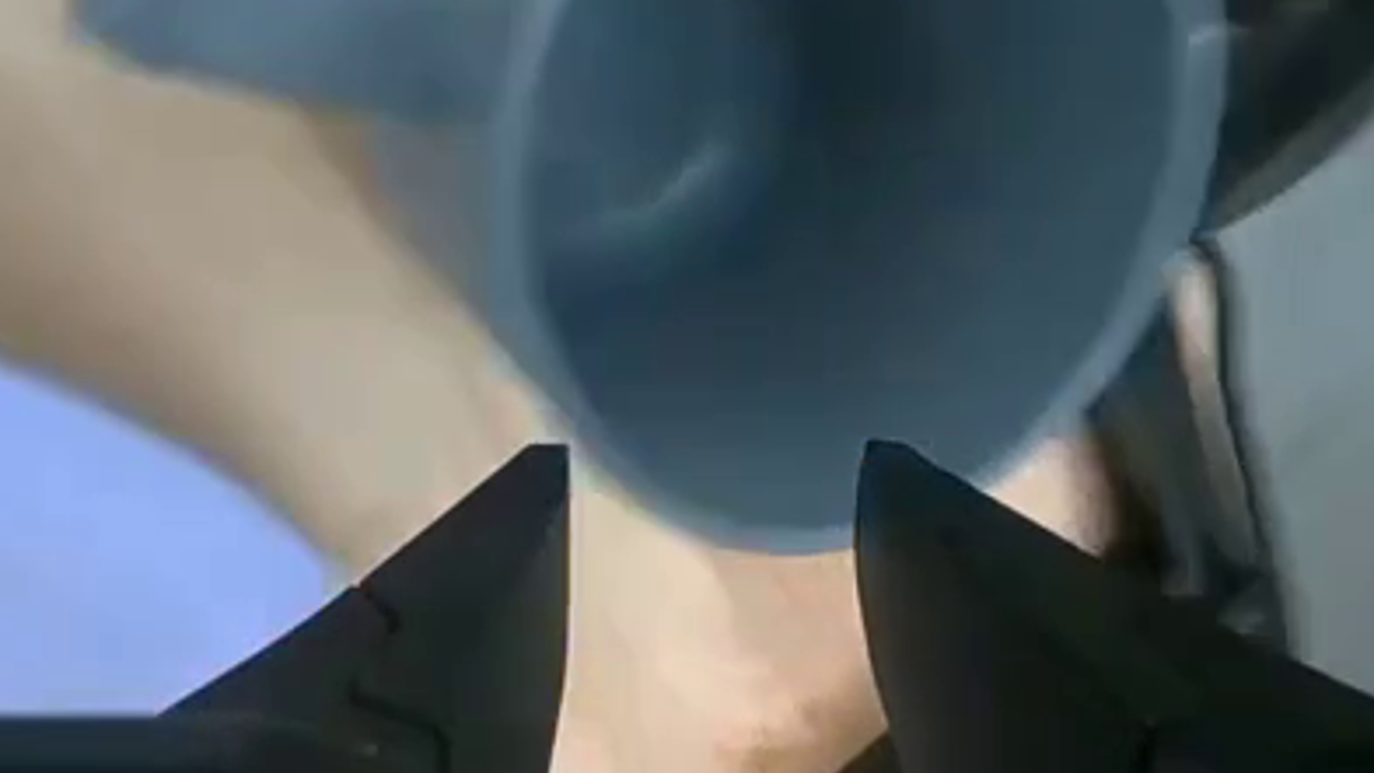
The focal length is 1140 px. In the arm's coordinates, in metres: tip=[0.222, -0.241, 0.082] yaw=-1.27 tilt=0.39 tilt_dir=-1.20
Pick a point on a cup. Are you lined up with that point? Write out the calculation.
Cup: pixel (767, 40)
Where the gripper would land: (446, 221)
Offset right in the image ≈ 0.056 m
Offset up in the image ≈ 0.030 m
Image right, in the arm's axes = (cos(yaw), sin(yaw)) = (cos(-1.27), sin(-1.27)) = (0.296, -0.955)
Image up, in the arm's axes = (-sin(yaw), cos(yaw)) = (0.955, 0.296)
Move = offset right × image right + offset up × image up = 0.056 × (0.296, -0.955) + 0.030 × (0.955, 0.296) = (0.045, -0.045) m
New position = tip + move = (0.222, -0.241) + (0.045, -0.045) = (0.267, -0.286) m
Distance to move = √(0.045² + (-0.045)²) = 0.064 m
Lined up (within 0.02 m)? 0.064 ≥ 0.02, so no
